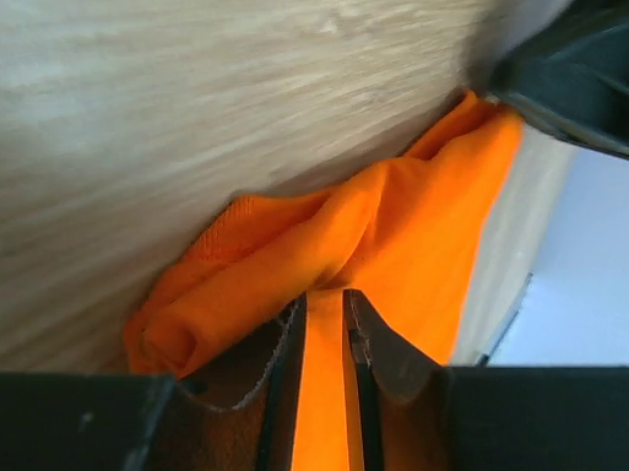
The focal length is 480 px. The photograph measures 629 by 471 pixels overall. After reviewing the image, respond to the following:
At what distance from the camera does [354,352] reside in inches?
3.68

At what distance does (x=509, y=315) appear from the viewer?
75.1 cm

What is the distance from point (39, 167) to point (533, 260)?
765 mm

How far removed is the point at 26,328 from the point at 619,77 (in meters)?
0.229

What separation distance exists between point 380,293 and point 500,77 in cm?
10.0

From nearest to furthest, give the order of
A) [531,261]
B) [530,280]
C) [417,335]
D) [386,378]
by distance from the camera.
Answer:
1. [386,378]
2. [417,335]
3. [531,261]
4. [530,280]

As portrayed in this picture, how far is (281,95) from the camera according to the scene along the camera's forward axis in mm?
114

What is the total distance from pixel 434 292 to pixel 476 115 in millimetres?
78

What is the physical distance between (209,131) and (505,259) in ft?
1.495

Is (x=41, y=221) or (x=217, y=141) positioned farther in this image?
(x=217, y=141)

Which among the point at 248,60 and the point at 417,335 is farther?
the point at 417,335

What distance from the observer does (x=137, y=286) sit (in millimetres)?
101

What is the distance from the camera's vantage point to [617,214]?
2.194 feet

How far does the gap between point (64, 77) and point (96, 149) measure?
13mm

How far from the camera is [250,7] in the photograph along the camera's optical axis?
0.096m

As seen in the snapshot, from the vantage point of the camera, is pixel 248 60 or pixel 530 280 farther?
pixel 530 280

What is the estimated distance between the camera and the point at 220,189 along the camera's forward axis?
0.110 metres

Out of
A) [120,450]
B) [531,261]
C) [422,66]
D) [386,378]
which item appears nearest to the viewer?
[120,450]

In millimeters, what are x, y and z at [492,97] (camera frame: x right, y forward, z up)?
(86, 227, 66)

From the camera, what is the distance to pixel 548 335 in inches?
32.98

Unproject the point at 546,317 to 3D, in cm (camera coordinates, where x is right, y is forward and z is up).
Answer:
(40.6, 82.5, -14.3)

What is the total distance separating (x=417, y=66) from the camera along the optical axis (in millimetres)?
164

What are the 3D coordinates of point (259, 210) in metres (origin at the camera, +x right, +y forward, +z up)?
(-0.013, 0.120, 0.006)
